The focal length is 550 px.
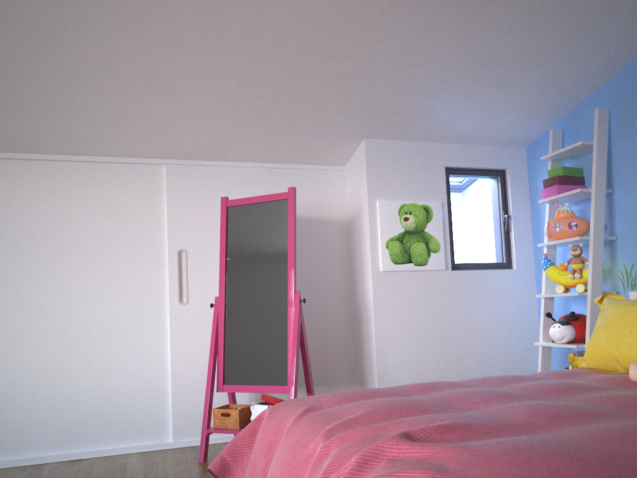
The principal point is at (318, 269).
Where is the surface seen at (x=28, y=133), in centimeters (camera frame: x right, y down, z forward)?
(-157, -74, 299)

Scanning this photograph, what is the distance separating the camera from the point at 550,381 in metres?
2.19

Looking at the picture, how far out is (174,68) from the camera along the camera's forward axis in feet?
8.59

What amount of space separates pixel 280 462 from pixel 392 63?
2.01 m

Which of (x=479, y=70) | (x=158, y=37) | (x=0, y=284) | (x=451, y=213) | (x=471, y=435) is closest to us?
(x=471, y=435)

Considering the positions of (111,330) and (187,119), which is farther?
(111,330)

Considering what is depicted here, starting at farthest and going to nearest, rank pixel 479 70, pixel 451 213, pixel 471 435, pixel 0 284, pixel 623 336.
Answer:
pixel 451 213
pixel 0 284
pixel 479 70
pixel 623 336
pixel 471 435

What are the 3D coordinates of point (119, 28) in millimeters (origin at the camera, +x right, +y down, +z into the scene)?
(-844, -1021, 2340)

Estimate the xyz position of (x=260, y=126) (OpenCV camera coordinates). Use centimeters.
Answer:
(-33, -83, 319)

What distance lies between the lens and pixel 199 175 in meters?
3.49

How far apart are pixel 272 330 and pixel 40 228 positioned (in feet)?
4.88

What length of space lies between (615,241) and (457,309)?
38.9 inches

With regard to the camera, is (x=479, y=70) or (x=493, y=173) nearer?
(x=479, y=70)

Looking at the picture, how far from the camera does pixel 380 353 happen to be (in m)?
3.36

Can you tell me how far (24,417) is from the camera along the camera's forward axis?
3.09 m

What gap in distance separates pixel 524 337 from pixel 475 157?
1.25 meters

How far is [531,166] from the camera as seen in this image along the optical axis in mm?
3772

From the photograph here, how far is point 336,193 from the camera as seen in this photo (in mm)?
3760

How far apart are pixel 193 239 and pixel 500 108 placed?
2.03m

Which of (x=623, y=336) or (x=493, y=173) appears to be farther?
(x=493, y=173)

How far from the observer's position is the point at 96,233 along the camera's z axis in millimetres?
3290

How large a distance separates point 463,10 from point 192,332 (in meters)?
2.30

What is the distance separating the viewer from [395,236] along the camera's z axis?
3.44 meters
